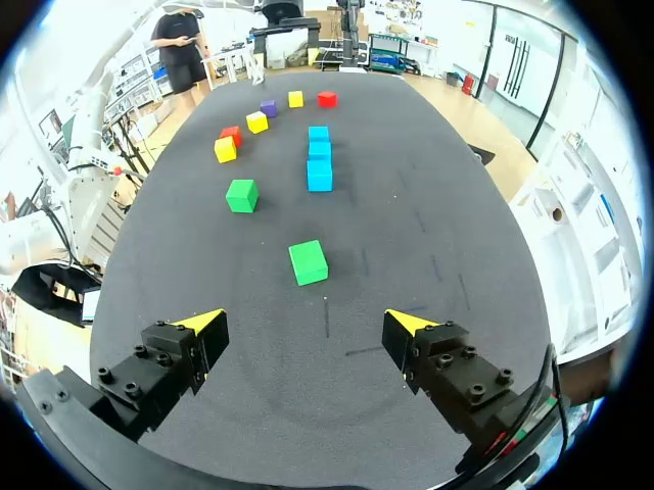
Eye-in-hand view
What is the direct line distance between pixel column 280, row 106 and the green cube located at column 308, row 261? Answer in inches.
=> 16.0 inches
What is the direct line distance between pixel column 247, row 339 and pixel column 301, row 346? Answer in inches.
=> 2.1 inches
What is the direct line distance between pixel column 173, row 253 and pixel column 263, row 372? Answer in inches.
=> 7.2 inches
What is the direct line distance between pixel column 386, row 70 and pixel column 225, row 91? Answer in inches.
=> 152.9 inches
Tell me the distance from the viewpoint to the green cube located at column 308, row 261. Answer in inches.
=> 7.7 inches
If you measured from the camera, would pixel column 247, row 339 or pixel column 225, row 91 be closer?
=> pixel column 247, row 339
Less than 14 inches between the lens and pixel column 173, row 253? Yes or no?
=> yes
